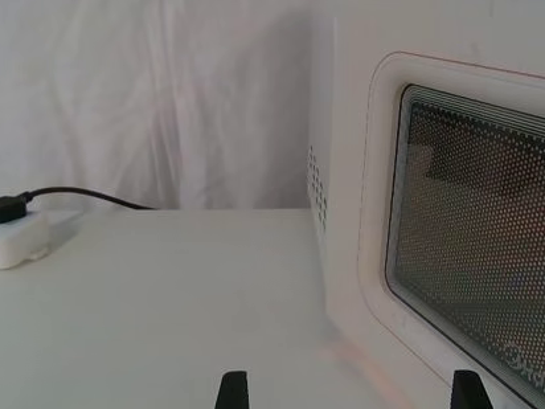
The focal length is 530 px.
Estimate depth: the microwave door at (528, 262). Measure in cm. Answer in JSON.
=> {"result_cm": 22.1}
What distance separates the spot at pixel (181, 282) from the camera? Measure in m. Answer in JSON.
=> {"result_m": 0.474}
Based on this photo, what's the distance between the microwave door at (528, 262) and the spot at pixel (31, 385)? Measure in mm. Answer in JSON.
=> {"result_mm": 310}
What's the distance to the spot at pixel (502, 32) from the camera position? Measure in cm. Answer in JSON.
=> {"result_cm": 20.6}
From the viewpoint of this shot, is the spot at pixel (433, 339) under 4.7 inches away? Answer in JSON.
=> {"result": false}
